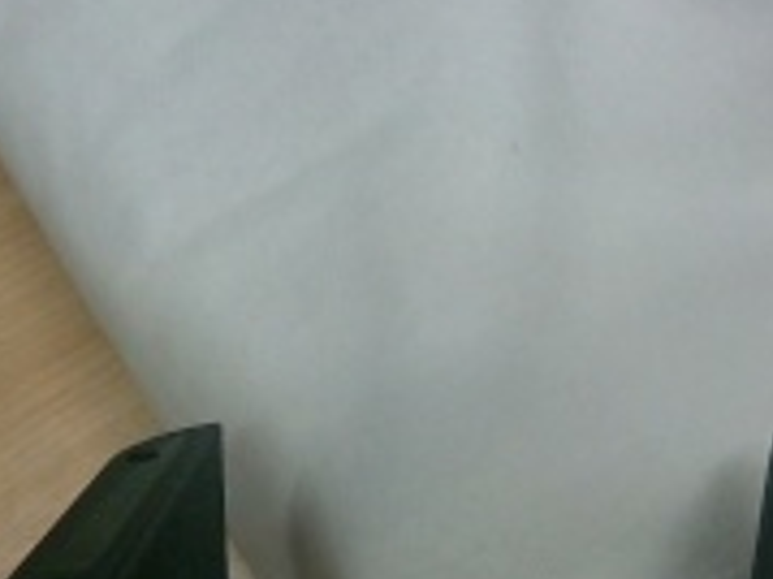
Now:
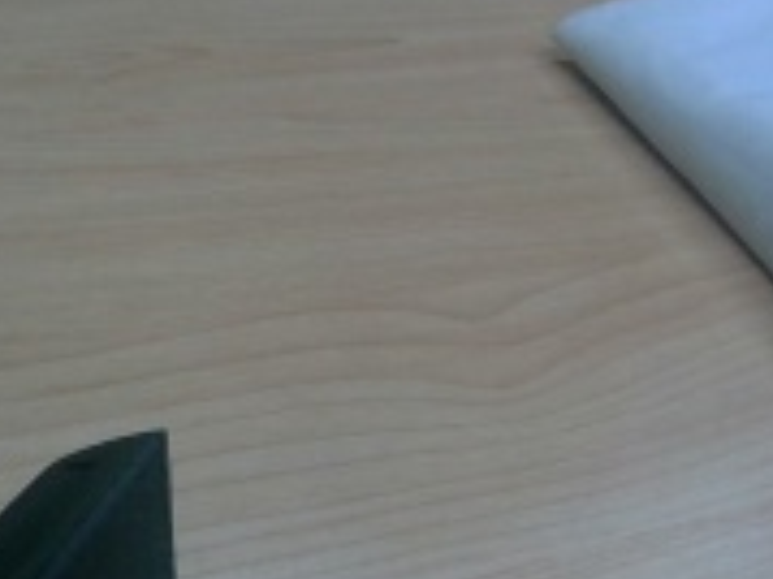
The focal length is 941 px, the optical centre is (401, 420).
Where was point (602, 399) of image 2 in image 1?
out of view
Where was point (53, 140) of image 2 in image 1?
out of view
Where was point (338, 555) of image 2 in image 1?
out of view
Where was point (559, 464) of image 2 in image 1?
out of view
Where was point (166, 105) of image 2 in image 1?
out of view
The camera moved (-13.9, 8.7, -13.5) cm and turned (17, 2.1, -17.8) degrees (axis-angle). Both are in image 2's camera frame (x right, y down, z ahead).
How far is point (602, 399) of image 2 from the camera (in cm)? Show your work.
In image 1: out of view, so can't triangulate
Depth by eye ≈ 22.2 cm
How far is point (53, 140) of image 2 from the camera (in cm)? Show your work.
In image 1: out of view, so can't triangulate
Depth by eye ≈ 28.0 cm
